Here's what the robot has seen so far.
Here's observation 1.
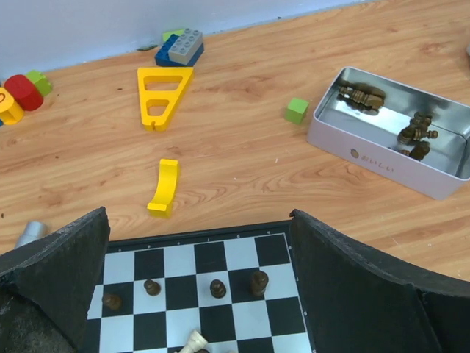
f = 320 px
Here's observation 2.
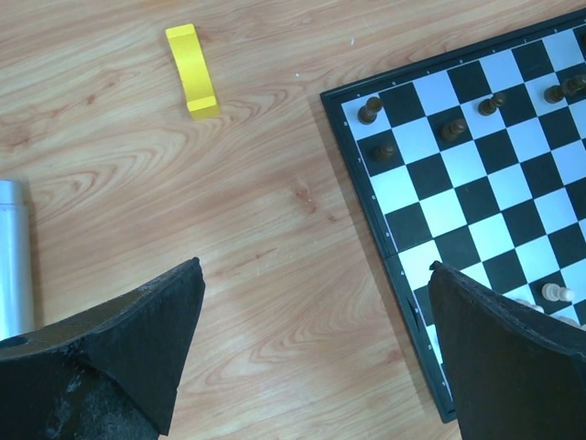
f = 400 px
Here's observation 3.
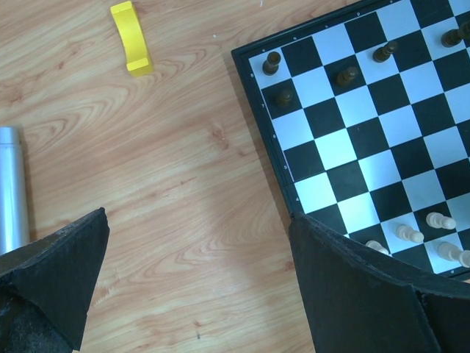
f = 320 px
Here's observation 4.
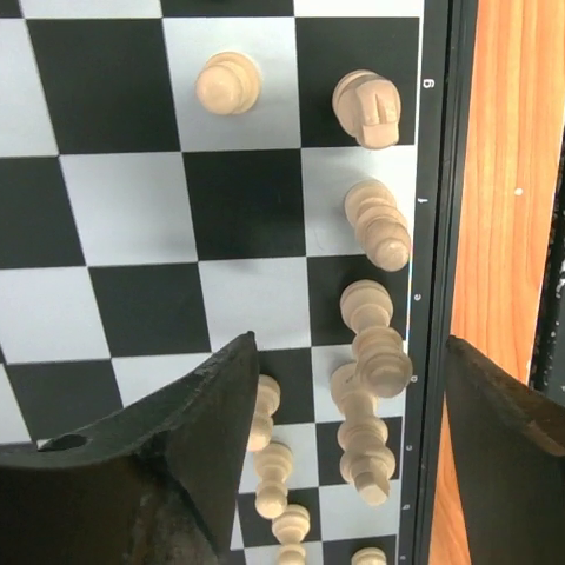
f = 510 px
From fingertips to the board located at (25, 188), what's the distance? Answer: Straight-line range from the fingertips to the board located at (25, 188): 10.9cm.
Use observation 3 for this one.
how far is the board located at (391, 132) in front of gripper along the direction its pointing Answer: Along the gripper's pointing direction, the board located at (391, 132) lies ahead of the fingertips by 16.9cm.
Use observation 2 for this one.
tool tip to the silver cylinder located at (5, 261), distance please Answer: The separation between the fingertips and the silver cylinder located at (5, 261) measures 29.2cm.
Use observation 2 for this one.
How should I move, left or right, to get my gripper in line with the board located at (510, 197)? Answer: The board located at (510, 197) lies to the gripper's right.
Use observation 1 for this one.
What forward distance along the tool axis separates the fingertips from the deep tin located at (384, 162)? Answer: The approach-axis offset between the TCP and the deep tin located at (384, 162) is 18.6cm.
